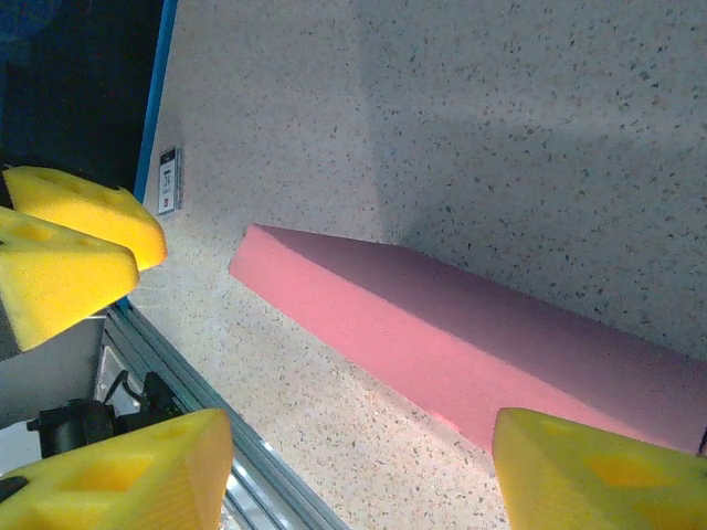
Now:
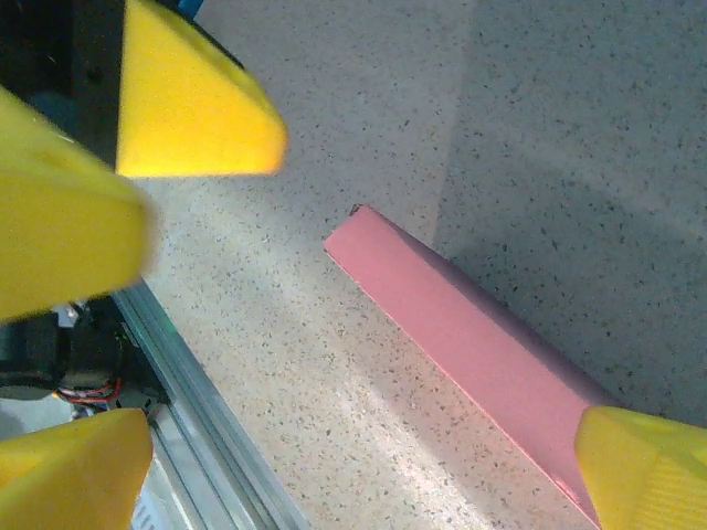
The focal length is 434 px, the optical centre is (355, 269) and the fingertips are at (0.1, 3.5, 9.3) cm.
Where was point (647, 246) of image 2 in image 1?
[575, 155]
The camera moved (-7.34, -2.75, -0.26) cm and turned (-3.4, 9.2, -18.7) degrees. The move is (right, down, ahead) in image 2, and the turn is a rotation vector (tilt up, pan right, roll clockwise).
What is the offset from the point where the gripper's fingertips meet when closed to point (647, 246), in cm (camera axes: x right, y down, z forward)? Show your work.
Same point in image 1: (575, 155)
Lens distortion: small
Without the rotation = (575, 155) rotated by (3.4, -9.2, 18.7) degrees = (523, 198)
Disparity in x = 523 − 647 = -124 px
Pixels from centre = 523 − 355 = 168 px
Depth = (focal length × move right − pixels from centre × move ahead) / disparity = (434 × (-7.34) − 168 × (-0.26)) / (-124) = (-3185.56 − (-43.68)) / (-124) = -3141.88 / (-124) = 25.3 cm
Right of the camera ≈ 17.3 cm
Down from the camera ≈ -1.3 cm
From the fingertips = (right, down, depth) − fingertips = (17.3, -1.3, 25.3) − (0.1, 3.5, 9.3) = (17.2, -4.8, 16.0) cm
Is that point where the fingertips would close? no
